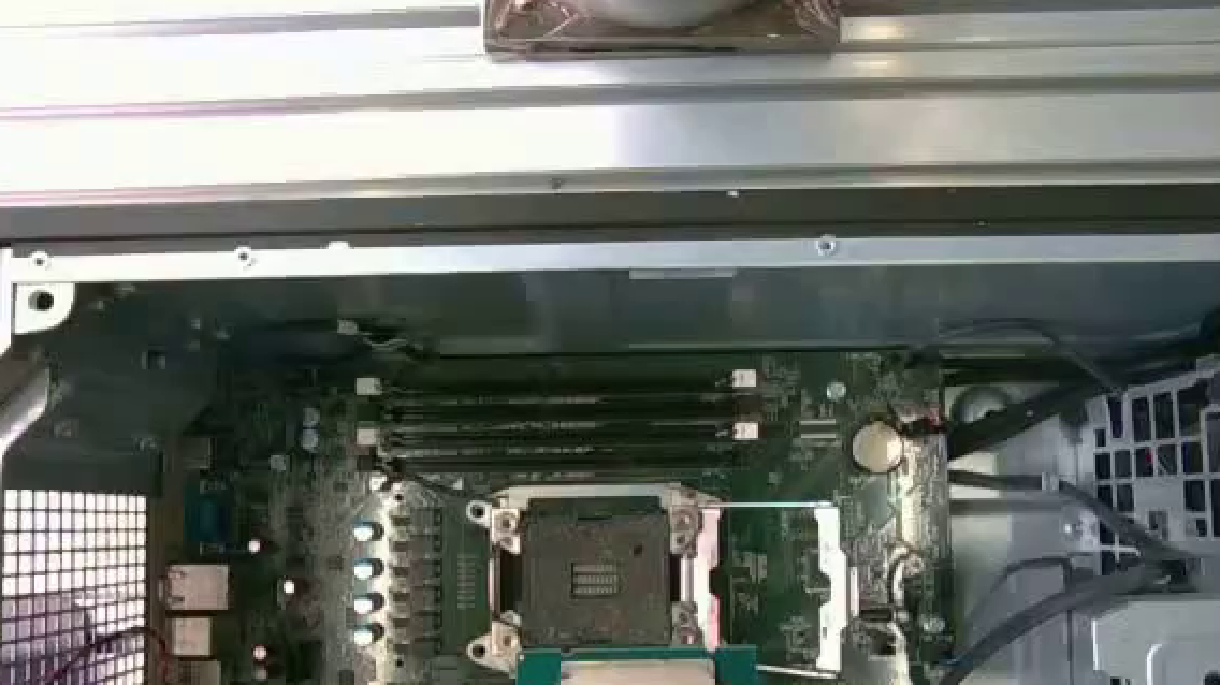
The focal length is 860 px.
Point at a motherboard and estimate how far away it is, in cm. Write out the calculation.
Location: (368, 492)
Edge pixels: (229, 598), (946, 590)
Size in the image = √((946 - 229)² + (598 - 590)²) = 717 px
True size ≈ 28.3 cm
Distance = focal length · true size / size in the image = 860 · 28.3 / 717 = 33.9 cm
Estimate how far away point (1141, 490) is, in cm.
31.8
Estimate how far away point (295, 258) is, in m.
0.202
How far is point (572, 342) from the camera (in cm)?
33.6
